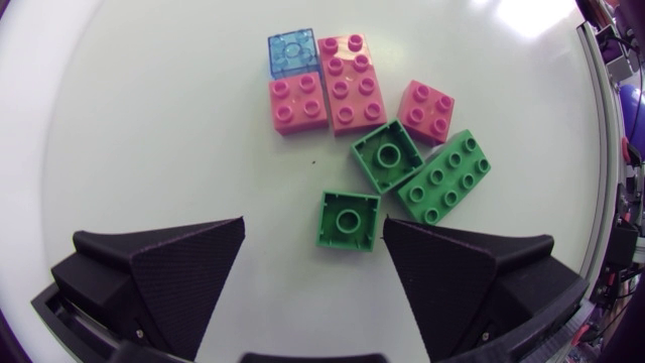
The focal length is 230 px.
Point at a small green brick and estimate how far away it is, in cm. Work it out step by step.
Position in the image: (348, 208)
Edges: (320, 217), (376, 224)
Apparent size = √((376 - 320)² + (224 - 217)²) = 56 px
Real size ≈ 3.1 cm
Depth = focal length × real size / apparent size = 230 × 3.1 / 56 = 12.7 cm
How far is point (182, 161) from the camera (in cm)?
15.5
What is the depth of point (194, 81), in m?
0.160
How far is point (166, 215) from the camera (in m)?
0.154
